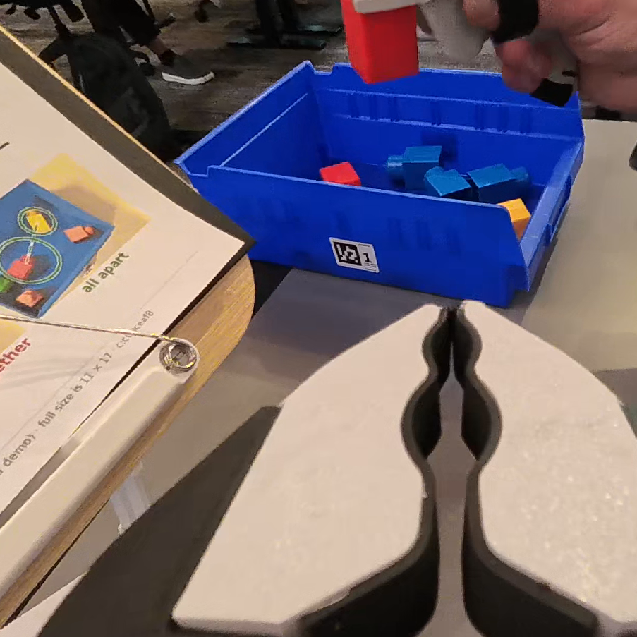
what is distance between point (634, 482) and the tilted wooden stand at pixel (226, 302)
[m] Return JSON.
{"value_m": 0.203}
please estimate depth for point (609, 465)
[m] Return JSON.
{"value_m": 0.073}
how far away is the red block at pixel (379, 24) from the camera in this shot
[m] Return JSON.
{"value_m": 0.303}
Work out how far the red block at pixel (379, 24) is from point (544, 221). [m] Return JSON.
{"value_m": 0.201}
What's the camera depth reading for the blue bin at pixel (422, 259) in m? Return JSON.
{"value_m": 0.443}
